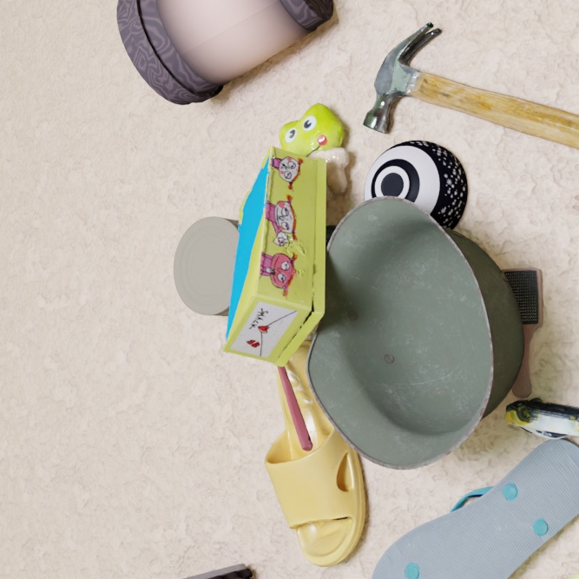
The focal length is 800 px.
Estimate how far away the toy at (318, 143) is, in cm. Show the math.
Opposite edges: (280, 129), (347, 189)
Physical size across the view ≈ 10.9 cm
Apparent size = sqrt((347 - 280)^2 + (189 - 129)^2) = 90 px
Distance from the camera = focal length * physical size / apparent size = 800 * 10.9 / 90 = 96.9 cm
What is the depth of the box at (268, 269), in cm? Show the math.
Opposite edges: (296, 155), (270, 363)
Physical size across the view ≈ 23.3 cm
Apparent size = sqrt((296 - 270)^2 + (363 - 155)^2) = 210 px
Distance from the camera = focal length * physical size / apparent size = 800 * 23.3 / 210 = 88.8 cm
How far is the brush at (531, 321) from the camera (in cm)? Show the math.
Opposite edges: (522, 268), (530, 395)
Physical size across the view ≈ 13.2 cm
Apparent size = sqrt((530 - 522)^2 + (395 - 268)^2) = 127 px
Distance from the camera = focal length * physical size / apparent size = 800 * 13.2 / 127 = 83.1 cm
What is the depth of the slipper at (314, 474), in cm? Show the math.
Opposite edges: (278, 370), (351, 555)
Physical size across the view ≈ 23.1 cm
Apparent size = sqrt((351 - 278)^2 + (555 - 370)^2) = 199 px
Distance from the camera = focal length * physical size / apparent size = 800 * 23.1 / 199 = 92.9 cm
